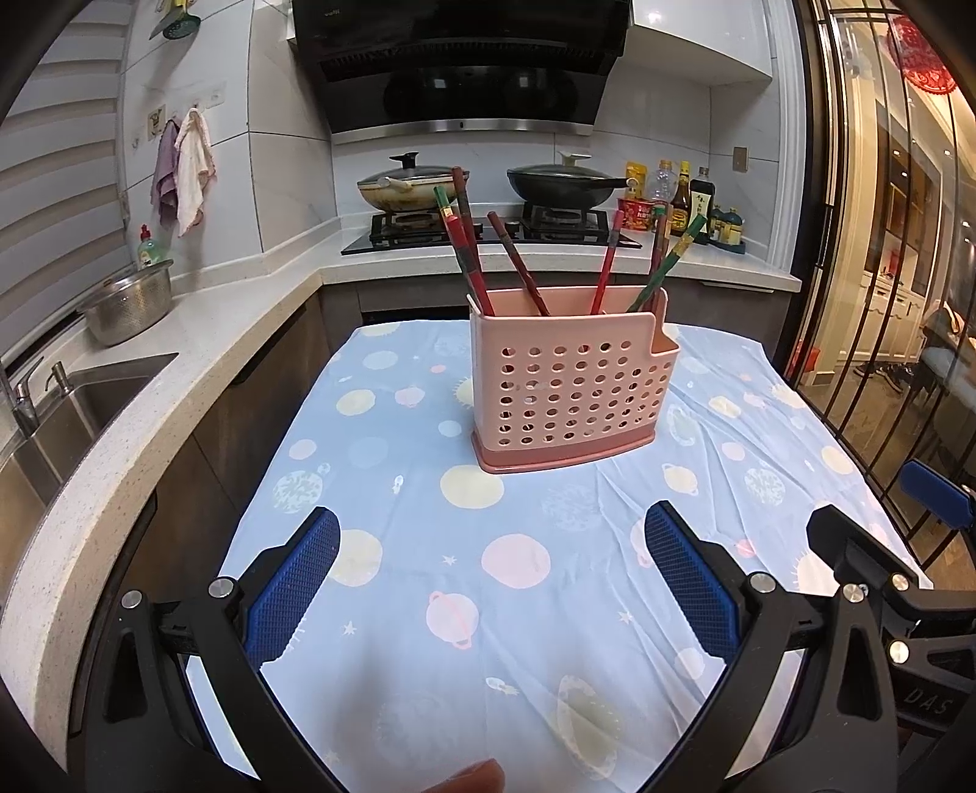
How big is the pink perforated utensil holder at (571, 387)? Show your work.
Real size ≈ 15.9 cm
Opposite edges: (573, 287), (578, 462)
Size in the image = √((578 − 573)² + (462 − 287)²) = 175 px
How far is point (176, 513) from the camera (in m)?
0.301
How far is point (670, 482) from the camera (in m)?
0.313
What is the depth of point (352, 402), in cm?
41.4
